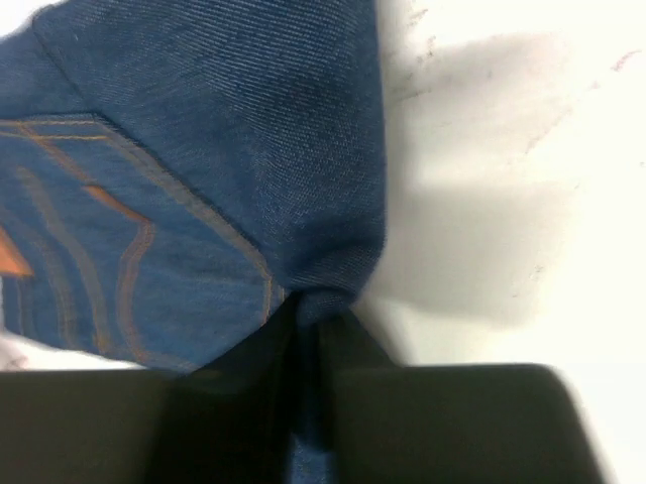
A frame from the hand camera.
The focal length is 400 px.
How far away from the viewer does pixel 422,35 sit?

4 inches.

Is pixel 311,349 nearer to the camera than the back pocket at 131,252, or the other way round?

Pixel 311,349.

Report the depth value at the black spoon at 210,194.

I don't see a black spoon.

